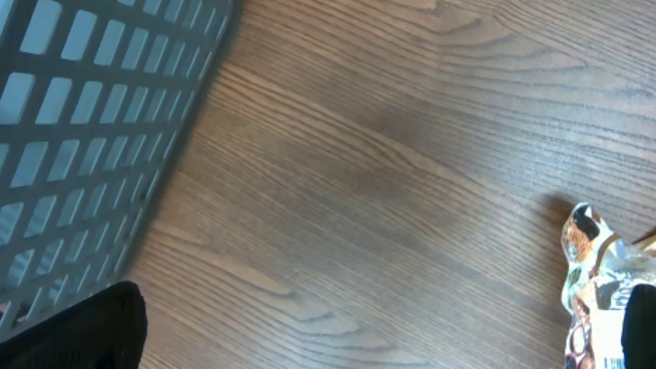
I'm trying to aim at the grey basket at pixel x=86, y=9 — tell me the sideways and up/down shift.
left: 154 millimeters and up: 34 millimeters
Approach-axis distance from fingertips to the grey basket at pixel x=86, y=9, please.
~174 millimeters
